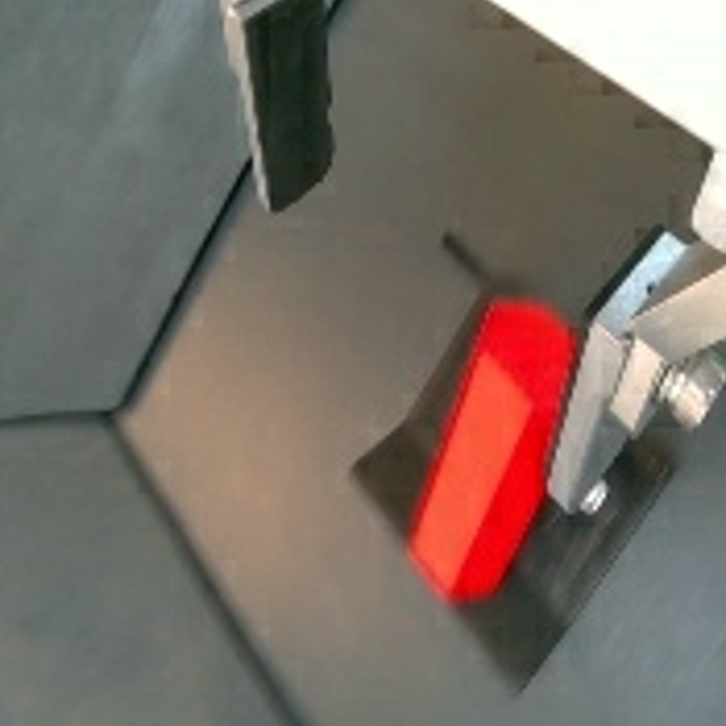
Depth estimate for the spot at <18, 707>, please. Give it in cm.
The camera is 36.3 centimeters from the spot at <18, 707>.
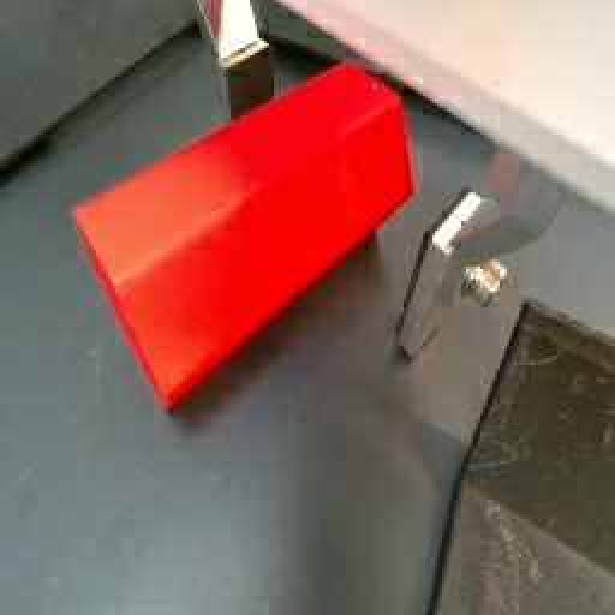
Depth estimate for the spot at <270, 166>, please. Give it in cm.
The camera is 10.5 centimeters from the spot at <270, 166>.
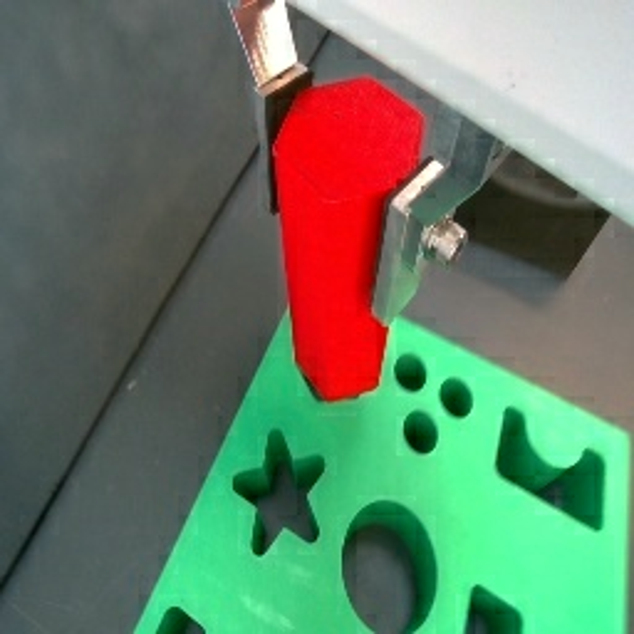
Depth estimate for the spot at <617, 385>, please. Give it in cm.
The camera is 31.0 centimeters from the spot at <617, 385>.
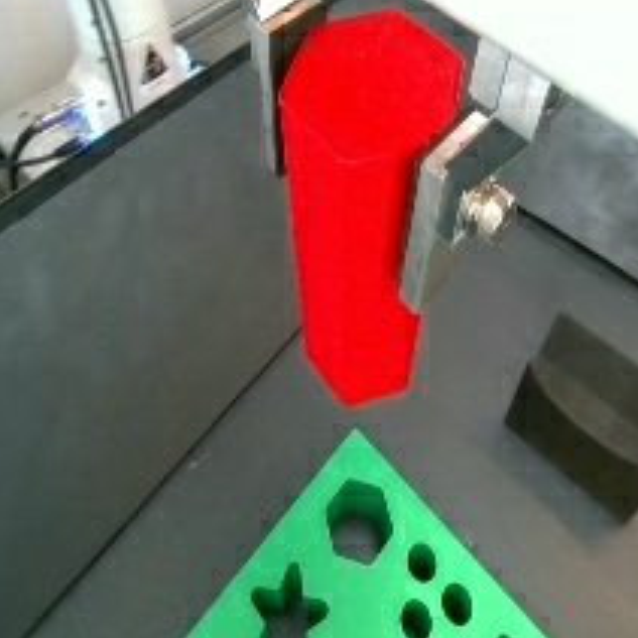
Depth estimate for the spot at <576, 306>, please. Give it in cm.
The camera is 53.5 centimeters from the spot at <576, 306>.
